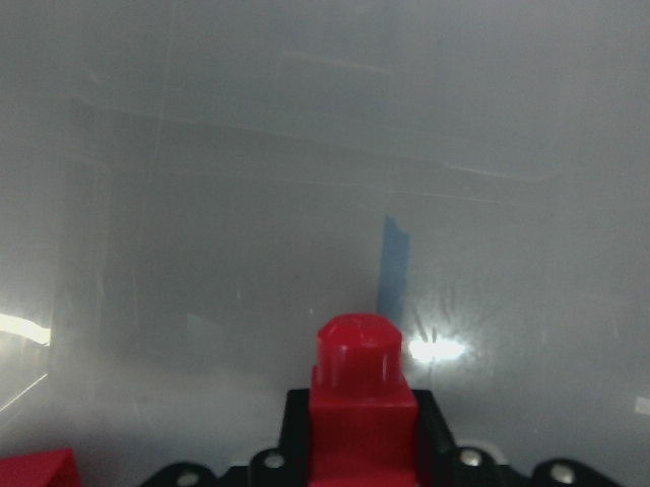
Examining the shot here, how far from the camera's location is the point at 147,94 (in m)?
0.154

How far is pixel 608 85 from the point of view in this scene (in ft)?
0.564

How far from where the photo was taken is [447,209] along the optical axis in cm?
17.0

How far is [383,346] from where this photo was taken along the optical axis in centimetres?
13.7

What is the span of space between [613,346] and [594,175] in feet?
0.221

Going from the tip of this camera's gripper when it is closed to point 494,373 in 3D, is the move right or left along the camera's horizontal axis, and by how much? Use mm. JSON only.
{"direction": "right", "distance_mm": 51}

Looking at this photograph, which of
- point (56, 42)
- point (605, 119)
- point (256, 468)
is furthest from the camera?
point (605, 119)

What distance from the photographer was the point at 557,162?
173mm

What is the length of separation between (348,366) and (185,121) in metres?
0.096

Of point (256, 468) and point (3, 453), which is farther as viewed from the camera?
point (3, 453)

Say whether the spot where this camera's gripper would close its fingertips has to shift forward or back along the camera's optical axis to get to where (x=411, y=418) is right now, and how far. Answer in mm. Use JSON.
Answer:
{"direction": "back", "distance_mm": 27}

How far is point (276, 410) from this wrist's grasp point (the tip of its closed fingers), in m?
0.032

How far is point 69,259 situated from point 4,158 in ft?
0.124

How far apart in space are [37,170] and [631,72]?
0.211 m

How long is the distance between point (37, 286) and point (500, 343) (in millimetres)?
165

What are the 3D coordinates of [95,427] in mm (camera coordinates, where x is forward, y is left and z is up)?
(163, 81, -64)

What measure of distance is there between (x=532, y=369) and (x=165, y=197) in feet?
0.490

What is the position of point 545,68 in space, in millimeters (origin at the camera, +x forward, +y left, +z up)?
(169, -78, 63)

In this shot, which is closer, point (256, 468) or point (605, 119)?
point (256, 468)

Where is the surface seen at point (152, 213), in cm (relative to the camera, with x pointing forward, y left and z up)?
(15.8, 5.9, 1.0)

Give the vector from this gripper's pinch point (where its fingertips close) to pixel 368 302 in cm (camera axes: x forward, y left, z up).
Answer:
(0.9, -0.2, 3.7)

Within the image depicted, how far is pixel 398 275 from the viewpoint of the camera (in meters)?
0.170

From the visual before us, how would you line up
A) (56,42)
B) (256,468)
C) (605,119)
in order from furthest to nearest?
(605,119)
(56,42)
(256,468)

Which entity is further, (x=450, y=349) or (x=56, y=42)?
(x=450, y=349)

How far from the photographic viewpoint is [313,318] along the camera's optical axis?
168 millimetres

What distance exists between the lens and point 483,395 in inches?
7.03

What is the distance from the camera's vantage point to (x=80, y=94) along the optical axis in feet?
0.499
